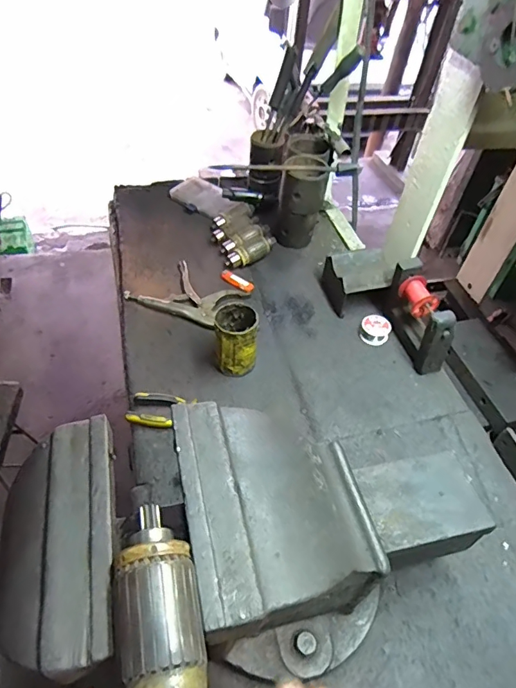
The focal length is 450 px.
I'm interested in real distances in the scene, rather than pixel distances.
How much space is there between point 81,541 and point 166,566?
0.266 ft

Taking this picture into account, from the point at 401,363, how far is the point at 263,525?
56.7 centimetres

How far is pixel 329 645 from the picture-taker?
517mm

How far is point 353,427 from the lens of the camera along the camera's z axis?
2.511 feet

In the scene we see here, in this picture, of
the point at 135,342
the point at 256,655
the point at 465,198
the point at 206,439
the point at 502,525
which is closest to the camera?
the point at 206,439

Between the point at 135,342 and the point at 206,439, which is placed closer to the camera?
the point at 206,439

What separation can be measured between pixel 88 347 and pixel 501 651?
5.704 feet

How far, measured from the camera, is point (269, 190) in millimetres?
1109

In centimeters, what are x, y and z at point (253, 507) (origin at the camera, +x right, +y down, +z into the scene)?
(-0.4, 14.1, 38.9)

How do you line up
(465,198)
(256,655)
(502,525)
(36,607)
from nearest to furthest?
(36,607) < (256,655) < (502,525) < (465,198)

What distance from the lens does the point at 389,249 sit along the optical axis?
1160 millimetres

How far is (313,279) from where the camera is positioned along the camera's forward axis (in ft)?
3.332

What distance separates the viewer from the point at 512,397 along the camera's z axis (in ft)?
3.367

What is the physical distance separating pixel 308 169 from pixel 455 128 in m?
0.331

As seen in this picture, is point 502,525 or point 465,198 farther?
point 465,198

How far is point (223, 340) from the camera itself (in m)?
0.759

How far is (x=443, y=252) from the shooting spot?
98.93 inches

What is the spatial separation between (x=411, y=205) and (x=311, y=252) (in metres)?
0.265

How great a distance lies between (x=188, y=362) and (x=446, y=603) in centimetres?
55.1

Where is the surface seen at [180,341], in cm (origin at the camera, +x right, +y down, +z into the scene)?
(-15.0, -0.5, 87.9)

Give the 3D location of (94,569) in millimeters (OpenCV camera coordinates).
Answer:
(-123, 169, 338)

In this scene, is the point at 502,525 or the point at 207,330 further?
the point at 207,330

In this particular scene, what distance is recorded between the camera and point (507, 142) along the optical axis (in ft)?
3.557
